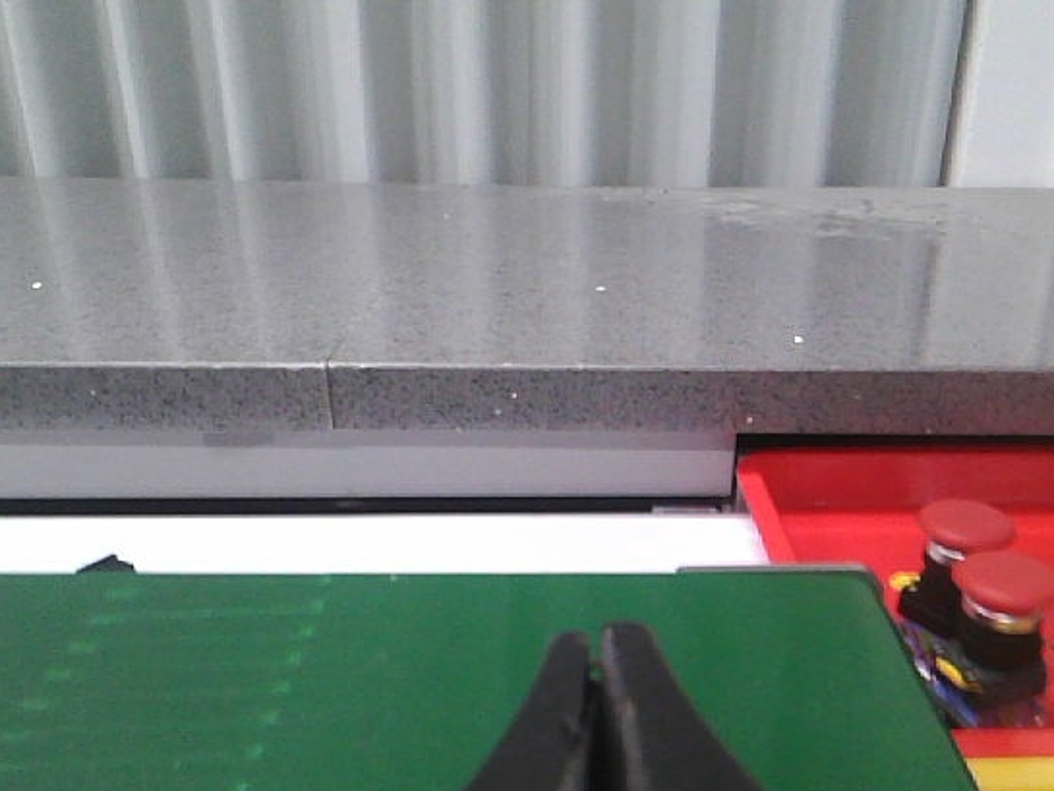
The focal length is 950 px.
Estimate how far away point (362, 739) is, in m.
0.282
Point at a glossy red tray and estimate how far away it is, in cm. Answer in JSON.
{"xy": [824, 503], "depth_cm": 54.8}
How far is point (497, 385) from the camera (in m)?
0.508
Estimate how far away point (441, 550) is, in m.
0.512
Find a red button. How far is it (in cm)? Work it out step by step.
Pixel: (967, 527)
Edges: (923, 526), (1012, 526)
Span in the image = 1012 - 923 = 89 px
Real span ≈ 3.5 cm
Depth = focal length × real span / span in the image = 950 × 3.5 / 89 = 37.4 cm
